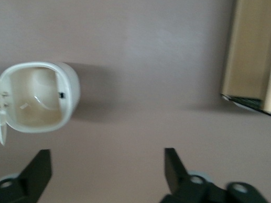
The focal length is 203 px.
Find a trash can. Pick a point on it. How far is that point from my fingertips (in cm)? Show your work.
Where the fingertips would meet: pixel (109, 147), depth ≈ 15.5 cm
Trash can: pixel (36, 96), depth ≈ 45.9 cm
Forward = object depth - fingertip depth = 45.9 - 15.5 = 30.4 cm
Right of the fingertips ≈ -18.6 cm
Down from the fingertips ≈ -1.2 cm
Distance = √(forward² + right² + down²) = √(30.4² + (-18.6)² + (-1.2)²) = 35.7 cm
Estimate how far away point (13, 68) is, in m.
0.36
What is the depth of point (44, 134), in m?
0.52
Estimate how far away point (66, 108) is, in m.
0.38
